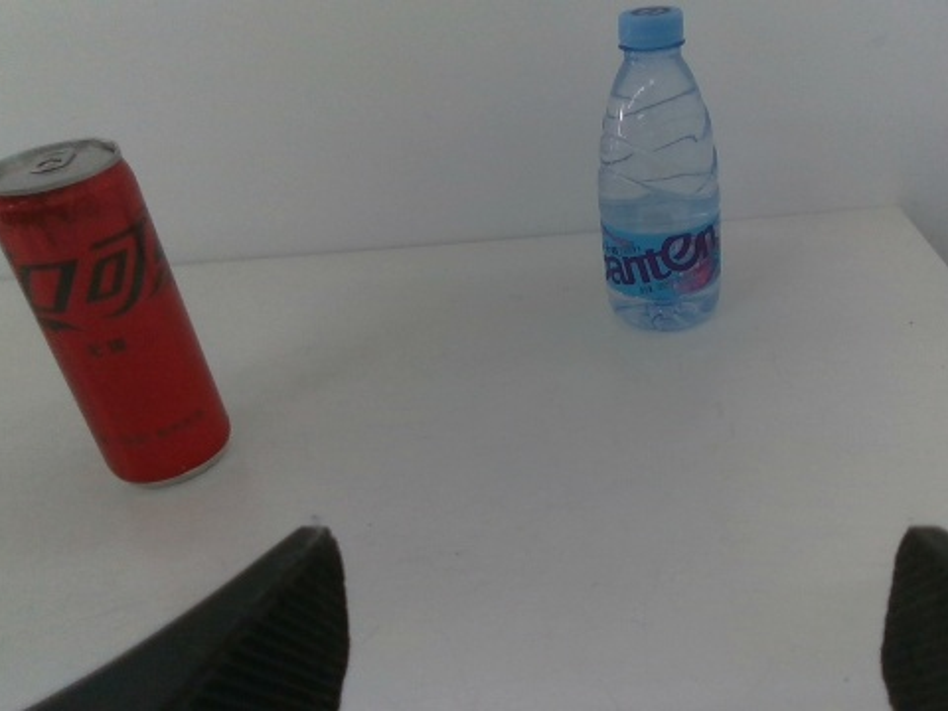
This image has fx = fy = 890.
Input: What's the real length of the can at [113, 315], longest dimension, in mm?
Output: 154 mm
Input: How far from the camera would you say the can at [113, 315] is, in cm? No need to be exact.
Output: 37 cm
